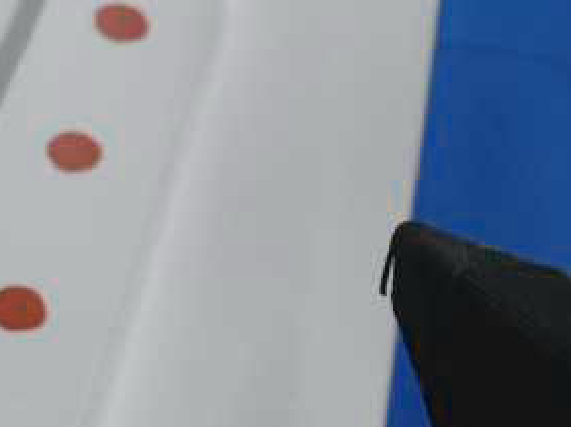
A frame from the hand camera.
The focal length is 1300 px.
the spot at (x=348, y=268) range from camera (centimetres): 42.6
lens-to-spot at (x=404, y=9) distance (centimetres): 51.0
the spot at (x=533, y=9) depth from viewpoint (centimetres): 52.6
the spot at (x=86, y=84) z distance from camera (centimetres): 42.6
